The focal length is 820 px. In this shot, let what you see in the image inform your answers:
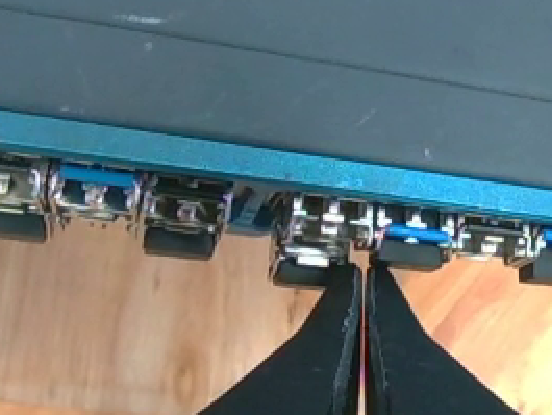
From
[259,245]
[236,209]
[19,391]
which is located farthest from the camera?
[259,245]

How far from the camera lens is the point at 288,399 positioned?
0.089 metres

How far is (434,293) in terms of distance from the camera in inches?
17.93

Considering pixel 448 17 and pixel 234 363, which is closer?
pixel 448 17

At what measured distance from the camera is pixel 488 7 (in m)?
0.138

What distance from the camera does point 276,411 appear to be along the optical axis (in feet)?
0.281

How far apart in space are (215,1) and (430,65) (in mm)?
37

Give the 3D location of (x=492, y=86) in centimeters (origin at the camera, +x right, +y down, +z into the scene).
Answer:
(3.7, -2.1, 13.5)

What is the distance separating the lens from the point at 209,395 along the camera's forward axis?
414mm

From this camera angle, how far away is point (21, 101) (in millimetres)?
120

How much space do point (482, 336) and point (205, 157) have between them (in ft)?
1.193

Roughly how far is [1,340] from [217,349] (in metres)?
0.103

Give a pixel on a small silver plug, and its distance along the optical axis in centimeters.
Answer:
[317,234], 13.7 centimeters

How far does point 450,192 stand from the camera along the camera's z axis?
130 millimetres

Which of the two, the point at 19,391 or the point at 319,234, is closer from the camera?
the point at 319,234

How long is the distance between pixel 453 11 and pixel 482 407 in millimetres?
75

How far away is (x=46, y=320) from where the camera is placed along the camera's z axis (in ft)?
1.356

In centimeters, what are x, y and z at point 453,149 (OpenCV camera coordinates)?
(2.9, -1.0, 13.1)
